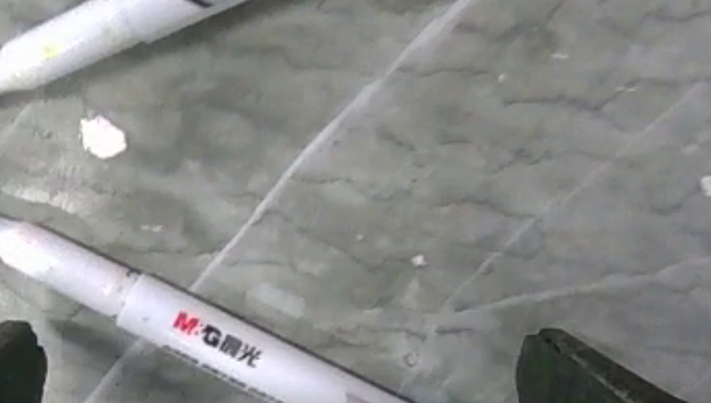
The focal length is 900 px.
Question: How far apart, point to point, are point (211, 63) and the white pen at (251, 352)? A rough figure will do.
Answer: About 5 cm, straight-line.

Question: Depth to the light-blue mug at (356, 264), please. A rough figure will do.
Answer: I don't see any light-blue mug in this image.

